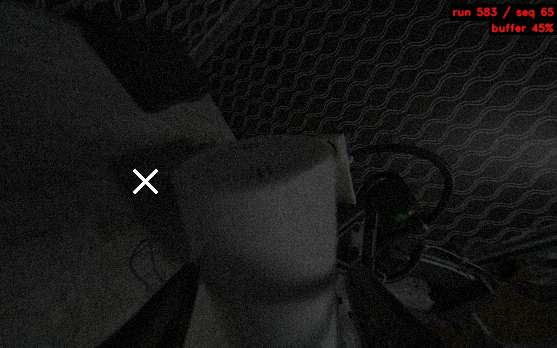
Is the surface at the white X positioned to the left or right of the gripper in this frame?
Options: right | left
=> left
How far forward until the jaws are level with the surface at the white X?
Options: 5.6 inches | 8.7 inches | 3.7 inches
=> 8.7 inches
